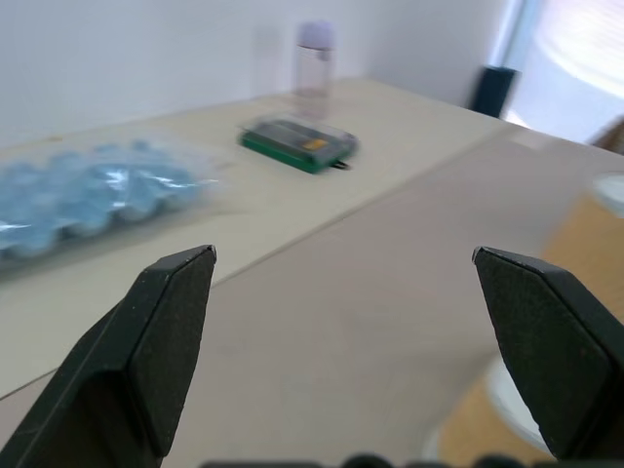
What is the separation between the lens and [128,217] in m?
0.38

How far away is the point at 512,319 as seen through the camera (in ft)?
0.27

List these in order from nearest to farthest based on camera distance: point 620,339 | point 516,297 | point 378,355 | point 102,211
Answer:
point 620,339, point 516,297, point 378,355, point 102,211

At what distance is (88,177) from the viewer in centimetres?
35.5

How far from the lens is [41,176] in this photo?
0.37 m

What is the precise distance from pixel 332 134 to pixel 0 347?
1.524ft

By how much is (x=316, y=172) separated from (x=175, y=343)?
18.15 inches

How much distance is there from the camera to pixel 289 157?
1.735ft

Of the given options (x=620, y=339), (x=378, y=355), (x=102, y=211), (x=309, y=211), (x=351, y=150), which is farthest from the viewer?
(x=351, y=150)

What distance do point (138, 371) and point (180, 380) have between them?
18 millimetres

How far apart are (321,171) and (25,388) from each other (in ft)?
1.30

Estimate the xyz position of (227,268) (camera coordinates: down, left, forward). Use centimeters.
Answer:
(3.0, 7.6, 34.9)

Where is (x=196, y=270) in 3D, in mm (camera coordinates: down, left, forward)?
(8, 27, 89)

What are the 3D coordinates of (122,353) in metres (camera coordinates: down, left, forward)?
(0.019, 0.030, 0.060)

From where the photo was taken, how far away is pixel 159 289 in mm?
72

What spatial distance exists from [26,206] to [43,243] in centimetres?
4.1

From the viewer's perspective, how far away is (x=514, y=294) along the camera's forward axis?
83 mm

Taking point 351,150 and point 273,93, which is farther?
point 273,93

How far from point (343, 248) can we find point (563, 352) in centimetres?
32.1

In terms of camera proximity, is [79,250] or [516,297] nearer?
[516,297]

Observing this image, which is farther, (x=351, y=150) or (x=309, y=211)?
(x=351, y=150)

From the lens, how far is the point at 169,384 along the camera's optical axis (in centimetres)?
7.1

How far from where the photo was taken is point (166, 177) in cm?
39.5
